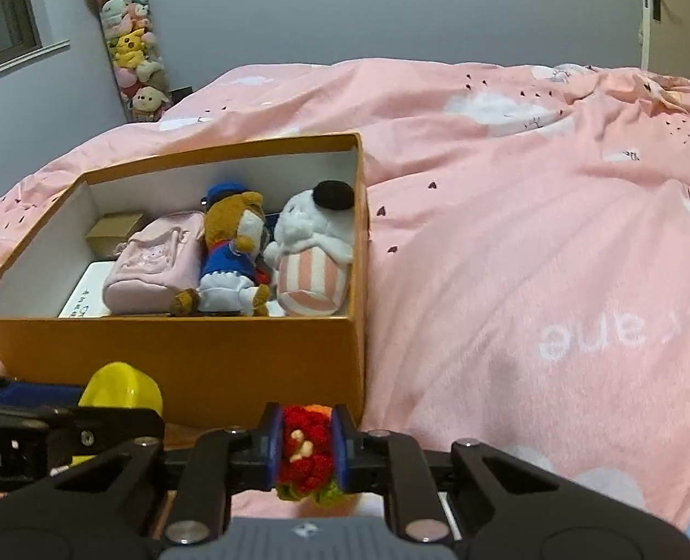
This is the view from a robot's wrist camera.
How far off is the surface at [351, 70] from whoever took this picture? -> 62.9 cm
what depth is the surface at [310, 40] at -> 175.5 cm
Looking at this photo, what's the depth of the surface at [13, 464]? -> 7.4 cm
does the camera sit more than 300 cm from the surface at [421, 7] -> No
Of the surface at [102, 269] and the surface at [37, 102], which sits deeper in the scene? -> The surface at [37, 102]
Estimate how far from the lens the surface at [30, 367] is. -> 24.3 cm
